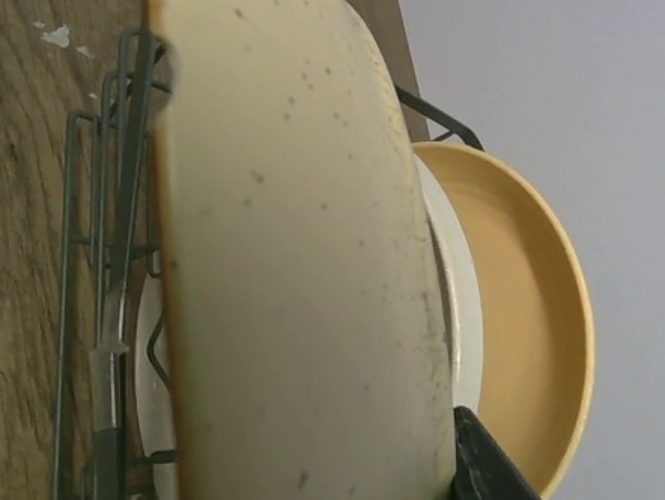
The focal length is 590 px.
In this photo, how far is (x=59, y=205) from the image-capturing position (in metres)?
0.28

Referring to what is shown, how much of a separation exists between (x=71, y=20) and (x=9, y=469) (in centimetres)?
21.7

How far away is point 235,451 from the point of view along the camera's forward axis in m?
0.04

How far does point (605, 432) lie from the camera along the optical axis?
488 mm

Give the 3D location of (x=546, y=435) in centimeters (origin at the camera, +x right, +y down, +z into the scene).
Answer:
(8.9, 7.7, 23.9)

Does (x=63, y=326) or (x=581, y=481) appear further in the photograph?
(x=581, y=481)

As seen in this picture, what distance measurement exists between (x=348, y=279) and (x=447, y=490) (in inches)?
1.09

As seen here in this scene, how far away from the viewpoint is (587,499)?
1.643ft

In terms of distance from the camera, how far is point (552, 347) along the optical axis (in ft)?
0.81

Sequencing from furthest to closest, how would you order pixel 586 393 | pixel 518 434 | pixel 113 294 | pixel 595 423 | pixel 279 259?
pixel 595 423
pixel 518 434
pixel 586 393
pixel 113 294
pixel 279 259

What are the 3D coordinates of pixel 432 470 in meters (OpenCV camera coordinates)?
(0.011, 0.025, 0.067)

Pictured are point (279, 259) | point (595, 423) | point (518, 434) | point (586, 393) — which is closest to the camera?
point (279, 259)

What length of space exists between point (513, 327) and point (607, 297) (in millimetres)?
263

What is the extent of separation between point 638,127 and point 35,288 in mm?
443

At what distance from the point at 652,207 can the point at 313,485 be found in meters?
0.49

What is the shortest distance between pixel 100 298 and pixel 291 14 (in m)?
0.25

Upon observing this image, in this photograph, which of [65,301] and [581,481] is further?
[581,481]

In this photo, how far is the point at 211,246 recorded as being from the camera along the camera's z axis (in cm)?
4.4

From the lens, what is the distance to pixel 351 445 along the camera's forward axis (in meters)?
0.05

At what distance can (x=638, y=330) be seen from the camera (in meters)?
0.47

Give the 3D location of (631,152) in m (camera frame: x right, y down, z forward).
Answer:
(0.247, -0.080, 0.464)

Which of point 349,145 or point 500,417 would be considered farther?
point 500,417

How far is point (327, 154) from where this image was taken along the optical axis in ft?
0.19
